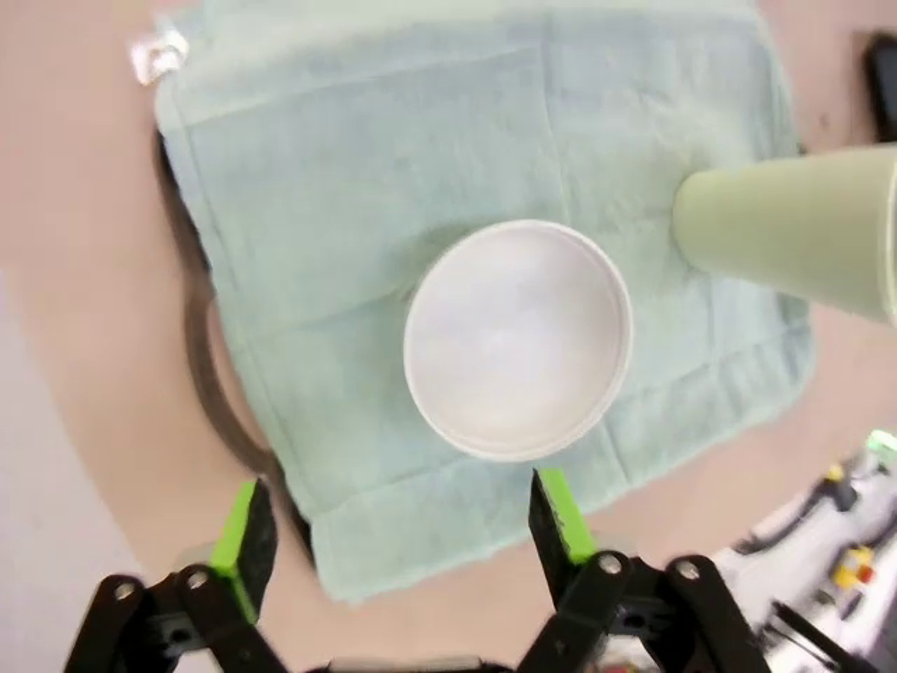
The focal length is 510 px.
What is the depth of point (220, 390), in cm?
23.0
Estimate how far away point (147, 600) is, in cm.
8.8
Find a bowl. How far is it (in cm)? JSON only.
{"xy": [519, 341], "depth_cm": 28.0}
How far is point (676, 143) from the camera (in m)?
0.279
